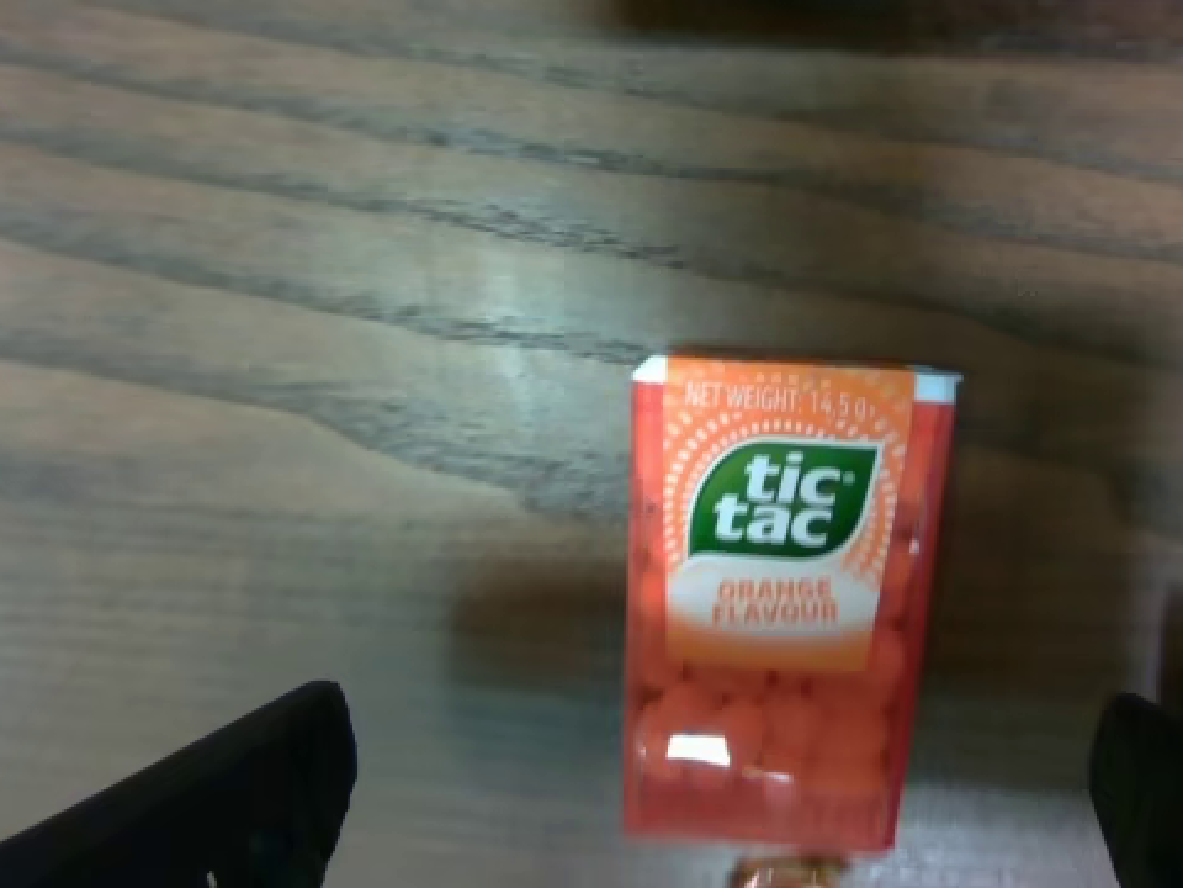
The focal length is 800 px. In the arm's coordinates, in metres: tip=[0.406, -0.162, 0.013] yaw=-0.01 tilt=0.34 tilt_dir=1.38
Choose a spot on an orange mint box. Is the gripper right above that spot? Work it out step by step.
Orange mint box: pixel (792, 593)
Where the gripper would land: (707, 704)
Error right in the picture: about 0.010 m
Error up in the picture: about 0.016 m
Picture right, in the arm's axes = (cos(yaw), sin(yaw)) = (cos(-0.01), sin(-0.01)) = (1.000, -0.010)
Picture up, in the arm's axes = (-sin(yaw), cos(yaw)) = (0.010, 1.000)
Move = error right * picture right + error up * picture up = 0.010 * (1.000, -0.010) + 0.016 * (0.010, 1.000) = (0.010, 0.016) m
Target = tip + move = (0.406, -0.162) + (0.010, 0.016) = (0.416, -0.146) m
Distance to move = sqrt(0.010^2 + 0.016^2) = 0.019 m
Lined up (within 0.02 m)? 0.019 < 0.02, so yes
